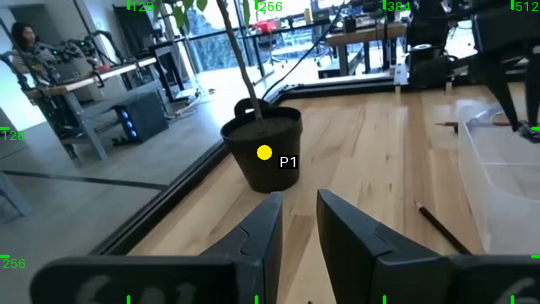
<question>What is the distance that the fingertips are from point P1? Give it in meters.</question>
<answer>0.254</answer>
